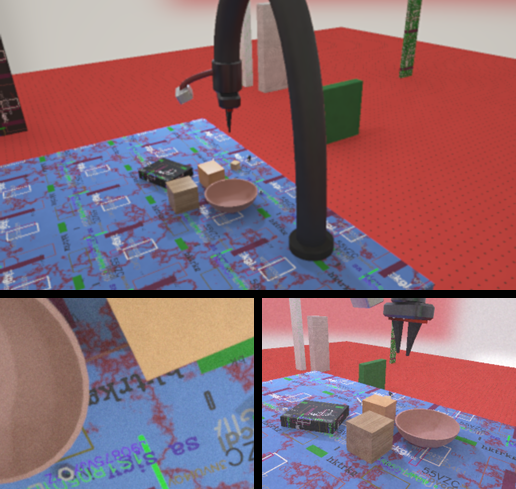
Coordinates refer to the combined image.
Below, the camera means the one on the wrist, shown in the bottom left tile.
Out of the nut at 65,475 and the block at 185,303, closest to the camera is the block.
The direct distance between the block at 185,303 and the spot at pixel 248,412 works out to 10.1 cm.
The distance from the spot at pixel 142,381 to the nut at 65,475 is 8.3 cm.
